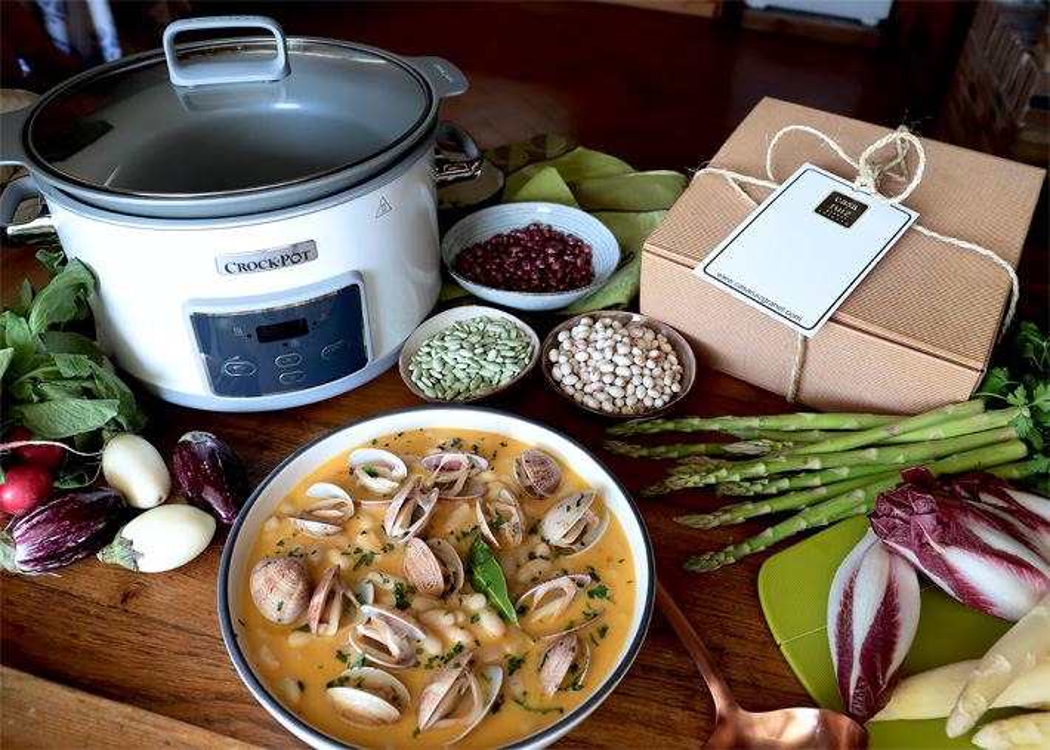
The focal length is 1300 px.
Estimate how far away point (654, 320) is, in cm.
92.4
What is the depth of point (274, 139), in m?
0.878
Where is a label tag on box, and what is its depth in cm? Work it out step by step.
Location: (806, 247)
Edges: (723, 289), (910, 209)
Span in the image = √((910 − 723)² + (289 − 209)²) = 203 px
Real span ≈ 13.5 cm
Distance = focal length × real span / span in the image = 1300 × 13.5 / 203 = 86.5 cm
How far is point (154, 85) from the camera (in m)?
0.888
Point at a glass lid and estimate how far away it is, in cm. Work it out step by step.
Location: (231, 119)
Edges: (27, 136), (432, 101)
Span in the image = √((432 − 27)² + (136 − 101)²) = 407 px
Real span ≈ 27.2 cm
Distance = focal length × real span / span in the image = 1300 × 27.2 / 407 = 86.9 cm
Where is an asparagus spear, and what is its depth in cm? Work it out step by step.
Location: (833, 460)
Edges: (641, 493), (1016, 434)
Span in the image = √((1016 − 641)² + (493 − 434)²) = 380 px
Real span ≈ 24.3 cm
Distance = focal length × real span / span in the image = 1300 × 24.3 / 380 = 83.1 cm
